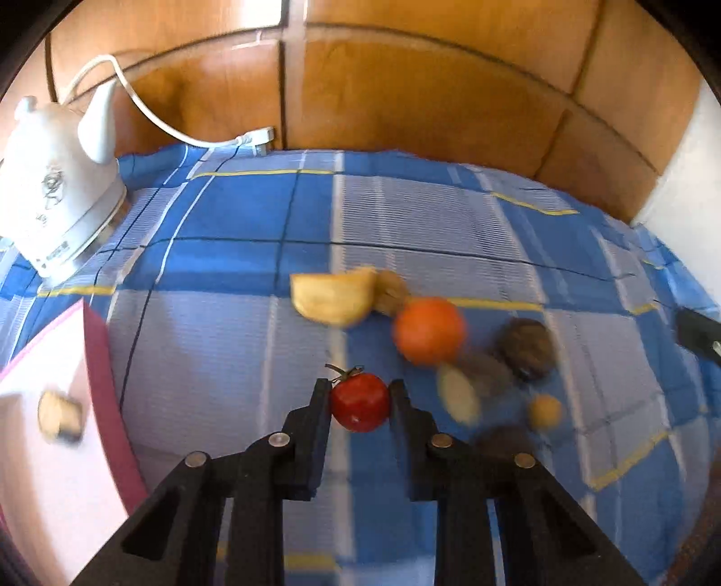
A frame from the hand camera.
Estimate how far from the lens the spot at pixel column 415, row 518 is. 11.1 cm
Which of the spot at pixel column 562, row 344 or the spot at pixel column 431, row 85 is the shorter distance from the camera? the spot at pixel column 562, row 344
How much deeper does the spot at pixel column 328, row 183 sit in the image than the spot at pixel column 175, row 411? 12.4 cm
Give me the range from the camera to the spot at pixel column 229, row 398. 13.3 cm
Length of the straight line joining the spot at pixel column 175, row 411 and the spot at pixel column 145, row 376? 3.2 cm
Distance of the spot at pixel column 145, row 376 from the lens? 12.7 cm
If you stretched a string from the spot at pixel column 562, row 344 straight to the spot at pixel column 328, row 183, how long would it be? 25.5 cm
